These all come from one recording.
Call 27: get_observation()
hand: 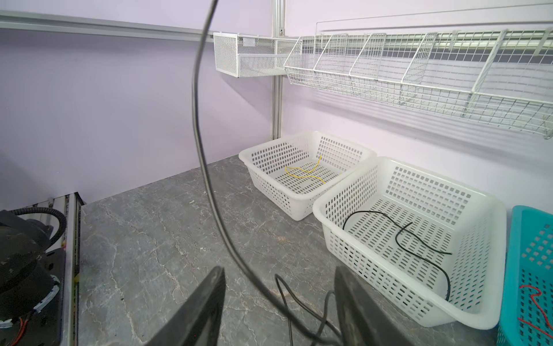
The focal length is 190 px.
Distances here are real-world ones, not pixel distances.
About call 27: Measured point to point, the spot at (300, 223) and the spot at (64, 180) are 64.3 cm apart.
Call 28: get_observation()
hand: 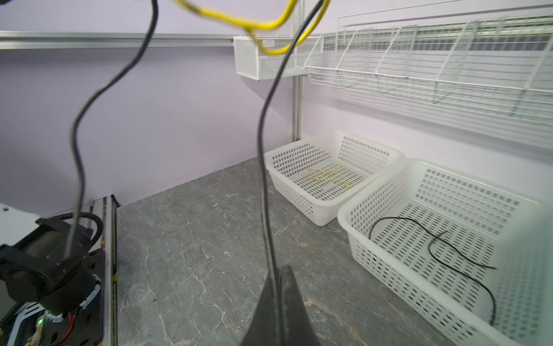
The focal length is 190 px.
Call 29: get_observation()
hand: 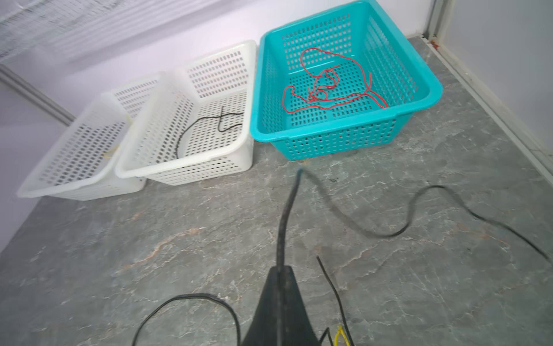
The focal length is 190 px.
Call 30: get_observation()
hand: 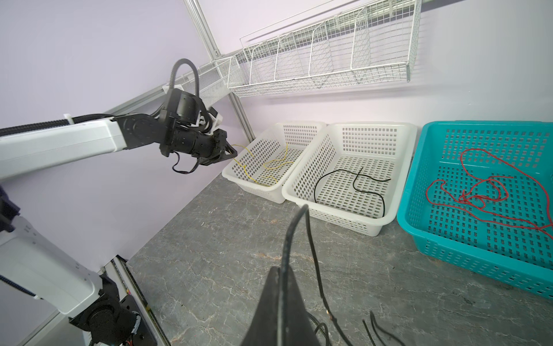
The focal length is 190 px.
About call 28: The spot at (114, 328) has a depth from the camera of 31.2 cm.
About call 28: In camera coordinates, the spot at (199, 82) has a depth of 61.9 cm.
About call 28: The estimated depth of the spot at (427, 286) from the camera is 24.8 cm.
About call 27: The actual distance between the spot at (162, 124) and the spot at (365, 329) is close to 71.4 cm.
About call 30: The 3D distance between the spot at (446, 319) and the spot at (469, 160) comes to 37.5 cm.
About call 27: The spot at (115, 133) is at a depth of 55.6 cm.
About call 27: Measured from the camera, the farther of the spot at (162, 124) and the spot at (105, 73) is the spot at (162, 124).
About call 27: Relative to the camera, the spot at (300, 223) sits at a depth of 47.8 cm.
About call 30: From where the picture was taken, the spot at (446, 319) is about 31.3 cm away.
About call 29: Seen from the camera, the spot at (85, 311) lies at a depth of 33.6 cm.
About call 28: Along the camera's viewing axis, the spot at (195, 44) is 55.2 cm out.
